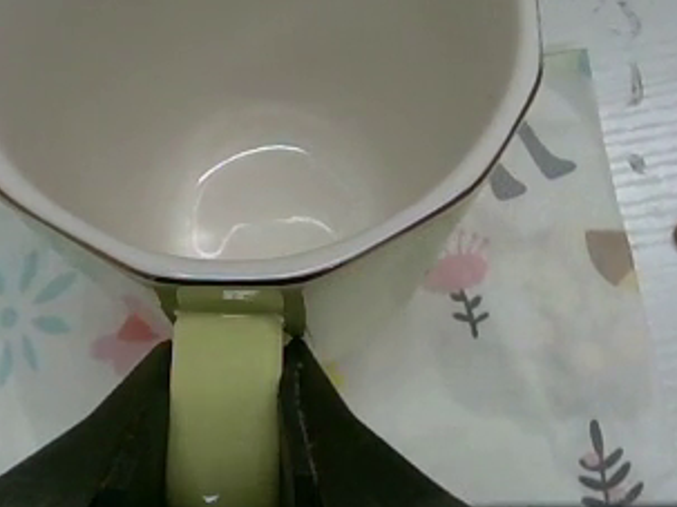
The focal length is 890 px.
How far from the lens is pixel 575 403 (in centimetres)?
23.6

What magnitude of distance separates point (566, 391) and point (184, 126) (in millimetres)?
125

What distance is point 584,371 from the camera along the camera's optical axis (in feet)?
0.779

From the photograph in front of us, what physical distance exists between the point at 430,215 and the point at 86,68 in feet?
0.224

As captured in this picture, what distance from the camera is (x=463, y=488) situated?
0.768 feet

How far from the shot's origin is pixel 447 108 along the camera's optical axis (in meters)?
0.151

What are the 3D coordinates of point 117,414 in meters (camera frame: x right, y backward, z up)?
(-0.027, -0.107, -0.020)

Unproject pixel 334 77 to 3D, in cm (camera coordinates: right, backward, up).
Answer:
(-0.1, -17.4, 3.5)

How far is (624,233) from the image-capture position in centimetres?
24.2

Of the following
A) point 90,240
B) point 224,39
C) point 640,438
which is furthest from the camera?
point 640,438

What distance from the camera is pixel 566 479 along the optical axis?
0.233m

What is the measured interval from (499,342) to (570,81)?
75 millimetres

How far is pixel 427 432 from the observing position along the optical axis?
237mm

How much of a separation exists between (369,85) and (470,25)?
0.033 meters

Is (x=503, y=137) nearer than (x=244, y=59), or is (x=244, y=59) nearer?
(x=503, y=137)

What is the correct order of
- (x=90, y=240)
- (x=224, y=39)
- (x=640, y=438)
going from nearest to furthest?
(x=90, y=240) < (x=224, y=39) < (x=640, y=438)

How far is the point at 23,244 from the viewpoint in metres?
0.252

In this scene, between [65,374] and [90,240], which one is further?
[65,374]

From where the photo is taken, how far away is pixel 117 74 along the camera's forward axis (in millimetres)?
156

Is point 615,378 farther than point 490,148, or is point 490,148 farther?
point 615,378

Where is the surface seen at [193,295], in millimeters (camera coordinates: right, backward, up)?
(-19, -116, -6)

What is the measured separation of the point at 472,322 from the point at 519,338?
0.51 inches
